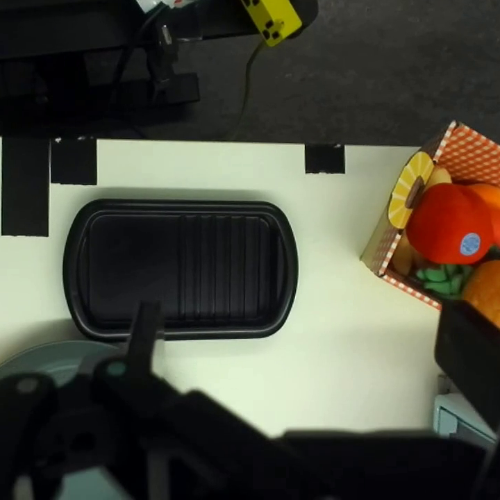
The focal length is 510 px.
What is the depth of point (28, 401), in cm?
10.2
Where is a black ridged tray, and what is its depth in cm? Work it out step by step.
Pixel: (180, 267)
Edges: (62, 270), (298, 270)
Apparent span = 298 − 62 = 236 px
Physical span ≈ 25.9 cm
Depth = focal length × physical span ÷ apparent span = 510 × 25.9 ÷ 236 = 56.0 cm
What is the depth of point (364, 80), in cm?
139.6
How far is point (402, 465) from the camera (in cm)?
8.8
